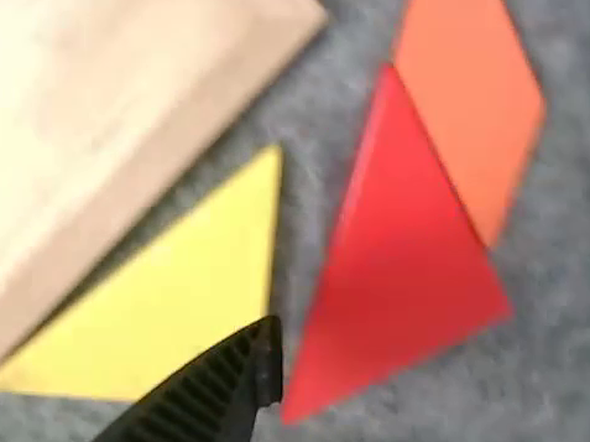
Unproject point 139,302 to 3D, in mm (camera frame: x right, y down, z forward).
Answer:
(-38, 20, 136)

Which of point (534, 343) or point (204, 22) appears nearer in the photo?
point (204, 22)

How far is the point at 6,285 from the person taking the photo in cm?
13.8

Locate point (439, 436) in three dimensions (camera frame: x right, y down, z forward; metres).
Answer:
(0.043, 0.064, 0.162)

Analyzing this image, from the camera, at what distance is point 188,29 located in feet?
0.41

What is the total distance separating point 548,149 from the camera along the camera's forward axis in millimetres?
138

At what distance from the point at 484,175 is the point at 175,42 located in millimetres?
77

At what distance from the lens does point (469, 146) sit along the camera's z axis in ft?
0.43

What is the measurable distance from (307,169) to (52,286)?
0.07m

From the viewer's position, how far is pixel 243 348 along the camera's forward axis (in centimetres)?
11.7

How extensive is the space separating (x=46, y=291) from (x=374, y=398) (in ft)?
0.30

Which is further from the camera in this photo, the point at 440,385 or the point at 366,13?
the point at 440,385

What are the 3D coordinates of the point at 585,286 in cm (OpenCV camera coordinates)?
(7.9, 1.8, 14.9)

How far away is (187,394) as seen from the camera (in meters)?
0.10

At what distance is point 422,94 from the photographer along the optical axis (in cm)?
12.7

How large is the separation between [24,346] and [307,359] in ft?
0.23

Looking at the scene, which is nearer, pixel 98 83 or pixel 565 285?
pixel 98 83

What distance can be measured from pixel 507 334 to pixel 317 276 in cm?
5.7

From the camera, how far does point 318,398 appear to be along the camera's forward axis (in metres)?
0.15

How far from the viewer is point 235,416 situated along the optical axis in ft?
0.32

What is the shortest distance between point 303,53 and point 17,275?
84 millimetres
